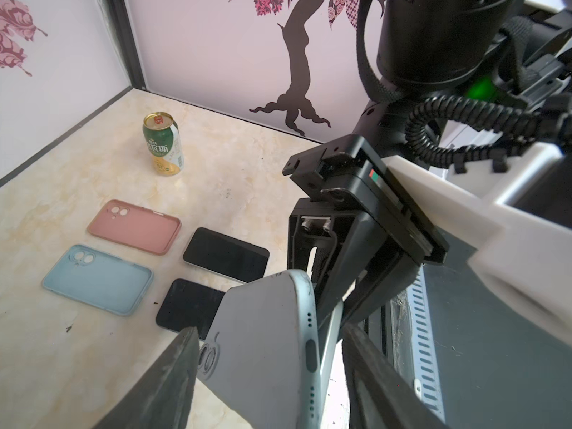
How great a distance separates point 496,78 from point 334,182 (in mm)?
142

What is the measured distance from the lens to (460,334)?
443 millimetres

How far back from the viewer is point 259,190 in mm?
544

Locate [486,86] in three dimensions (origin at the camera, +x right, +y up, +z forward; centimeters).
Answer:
(13.6, 8.2, 17.2)

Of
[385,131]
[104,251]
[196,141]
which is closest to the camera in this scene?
[385,131]

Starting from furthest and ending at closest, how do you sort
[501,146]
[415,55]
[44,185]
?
[44,185] > [415,55] > [501,146]

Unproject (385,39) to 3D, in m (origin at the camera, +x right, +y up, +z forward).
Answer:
(0.055, 0.093, 0.137)

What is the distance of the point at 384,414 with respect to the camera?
0.07 meters

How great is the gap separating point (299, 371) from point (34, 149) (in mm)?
730

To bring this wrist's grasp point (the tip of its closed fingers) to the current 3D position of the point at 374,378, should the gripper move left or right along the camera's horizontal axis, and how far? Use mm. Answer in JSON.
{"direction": "right", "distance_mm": 33}

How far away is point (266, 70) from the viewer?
654 millimetres

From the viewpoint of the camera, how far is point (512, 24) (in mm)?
168

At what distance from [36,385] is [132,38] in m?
0.79

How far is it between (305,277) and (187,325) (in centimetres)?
30.2

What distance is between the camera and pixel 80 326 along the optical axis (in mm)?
329

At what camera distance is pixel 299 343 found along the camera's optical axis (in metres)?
0.12

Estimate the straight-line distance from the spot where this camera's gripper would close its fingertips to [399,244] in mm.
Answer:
83

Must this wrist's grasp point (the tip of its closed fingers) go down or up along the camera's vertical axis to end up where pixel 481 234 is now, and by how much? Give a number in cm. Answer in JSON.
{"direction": "up", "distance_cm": 4.0}

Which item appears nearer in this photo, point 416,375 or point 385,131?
point 385,131

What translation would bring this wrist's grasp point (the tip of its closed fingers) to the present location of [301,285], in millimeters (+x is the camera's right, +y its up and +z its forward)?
(15, 13, 29)

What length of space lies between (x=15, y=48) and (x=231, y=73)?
0.46 metres

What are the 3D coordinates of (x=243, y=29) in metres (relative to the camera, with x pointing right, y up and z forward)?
(-0.110, 0.446, 0.594)

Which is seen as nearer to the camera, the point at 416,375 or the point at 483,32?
the point at 483,32

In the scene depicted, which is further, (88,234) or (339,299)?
(88,234)

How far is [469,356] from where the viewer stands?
0.42 m

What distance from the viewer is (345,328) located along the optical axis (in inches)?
3.84

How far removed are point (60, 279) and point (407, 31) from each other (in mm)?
510
